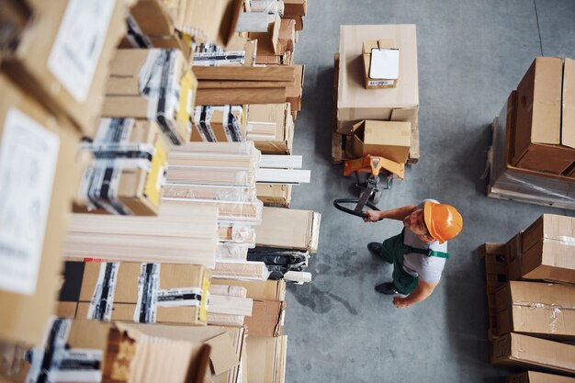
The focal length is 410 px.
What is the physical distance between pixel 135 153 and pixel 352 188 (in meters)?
3.32

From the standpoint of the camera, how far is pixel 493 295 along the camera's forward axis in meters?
4.04

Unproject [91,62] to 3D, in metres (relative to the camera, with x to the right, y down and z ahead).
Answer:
(-0.53, -0.35, 1.12)

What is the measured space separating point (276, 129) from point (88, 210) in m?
2.13

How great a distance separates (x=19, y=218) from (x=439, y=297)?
13.1ft

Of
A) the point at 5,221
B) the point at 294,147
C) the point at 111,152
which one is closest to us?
the point at 5,221

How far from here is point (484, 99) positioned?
4.96m

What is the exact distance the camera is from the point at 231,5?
190 centimetres

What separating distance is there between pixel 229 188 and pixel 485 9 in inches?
181

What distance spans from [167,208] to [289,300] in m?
2.13

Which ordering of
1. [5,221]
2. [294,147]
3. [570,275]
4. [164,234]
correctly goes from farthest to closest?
[294,147], [570,275], [164,234], [5,221]

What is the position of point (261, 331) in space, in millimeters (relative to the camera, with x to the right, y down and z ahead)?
(-202, 1079, 3188)

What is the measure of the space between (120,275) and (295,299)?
2292mm

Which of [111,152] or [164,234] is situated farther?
[164,234]

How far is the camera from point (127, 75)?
170cm

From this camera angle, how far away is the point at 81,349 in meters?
1.66

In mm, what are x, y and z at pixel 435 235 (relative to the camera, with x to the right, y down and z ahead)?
(1060, 315, 2947)

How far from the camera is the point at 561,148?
363 cm

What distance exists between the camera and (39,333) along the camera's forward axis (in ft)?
3.30

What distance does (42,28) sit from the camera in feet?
3.09

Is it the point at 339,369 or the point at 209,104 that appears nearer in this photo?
the point at 209,104

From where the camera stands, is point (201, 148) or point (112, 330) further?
point (201, 148)

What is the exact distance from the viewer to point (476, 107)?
4922 mm
